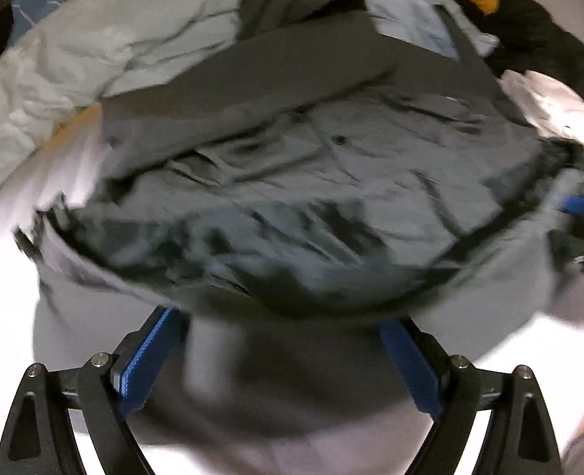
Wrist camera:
* **depth reading for pixel (262, 227):** 6.8 inches
* **depth reading for pixel (214, 213):** 7.1 inches
* **depth reading for pixel (156, 77):** 13.7 inches
* **depth reading for pixel (313, 134):** 9.7 inches
* **depth reading for pixel (285, 412):** 4.3 inches
* **depth reading for pixel (466, 139):** 9.6 inches
* **pixel (367, 430) range from camera:** 4.1 inches
* **pixel (313, 134)–pixel (214, 213) distance:** 5.2 inches
